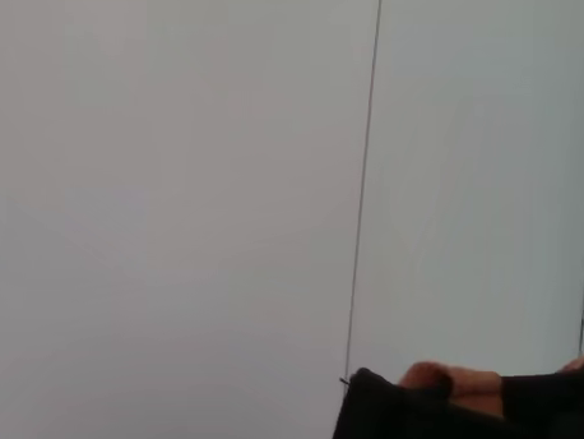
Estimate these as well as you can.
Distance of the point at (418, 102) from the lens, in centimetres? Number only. 55.3
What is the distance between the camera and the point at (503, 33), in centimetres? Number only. 63.8
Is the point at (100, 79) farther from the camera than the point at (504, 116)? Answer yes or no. No
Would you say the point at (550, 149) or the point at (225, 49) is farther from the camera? point at (550, 149)
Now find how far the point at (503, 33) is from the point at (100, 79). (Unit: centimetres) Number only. 38.6
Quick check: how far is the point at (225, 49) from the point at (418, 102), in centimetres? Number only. 18.1
